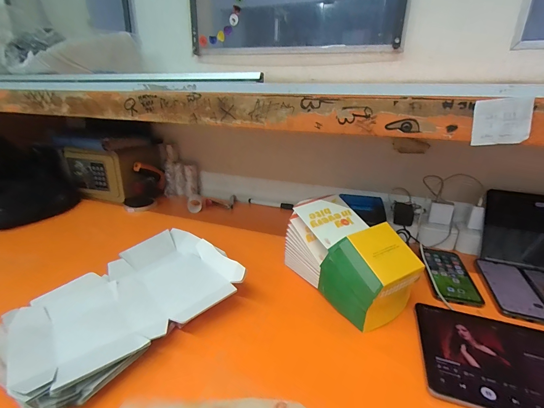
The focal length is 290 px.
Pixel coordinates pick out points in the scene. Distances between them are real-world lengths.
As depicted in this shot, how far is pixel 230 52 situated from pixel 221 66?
2.00 inches

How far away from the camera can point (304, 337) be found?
447mm

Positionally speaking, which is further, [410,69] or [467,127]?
[410,69]

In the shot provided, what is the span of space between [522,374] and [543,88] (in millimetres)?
357

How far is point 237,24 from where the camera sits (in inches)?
29.22

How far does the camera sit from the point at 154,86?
1.681ft

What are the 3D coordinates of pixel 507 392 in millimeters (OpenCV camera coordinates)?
(285, 228, 350)

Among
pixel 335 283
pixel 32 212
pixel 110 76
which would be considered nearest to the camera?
pixel 335 283

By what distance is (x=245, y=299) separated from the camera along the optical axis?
1.656 feet

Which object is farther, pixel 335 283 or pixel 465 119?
pixel 335 283

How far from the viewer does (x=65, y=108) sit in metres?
0.61

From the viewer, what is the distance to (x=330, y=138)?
2.722ft

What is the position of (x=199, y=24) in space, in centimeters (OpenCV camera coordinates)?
(-19.9, -49.5, 79.8)

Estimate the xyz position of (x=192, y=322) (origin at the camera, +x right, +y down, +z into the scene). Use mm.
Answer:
(-122, 182, 446)

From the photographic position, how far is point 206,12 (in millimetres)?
808

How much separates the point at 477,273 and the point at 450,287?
92mm

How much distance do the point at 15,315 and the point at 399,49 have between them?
0.86 m

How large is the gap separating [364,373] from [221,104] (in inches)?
17.98

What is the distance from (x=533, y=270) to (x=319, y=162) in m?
0.55

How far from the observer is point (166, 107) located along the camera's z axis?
0.52 meters

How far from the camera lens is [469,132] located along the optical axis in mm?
379

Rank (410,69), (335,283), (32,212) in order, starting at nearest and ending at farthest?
(335,283)
(410,69)
(32,212)

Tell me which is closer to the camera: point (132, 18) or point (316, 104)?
point (316, 104)
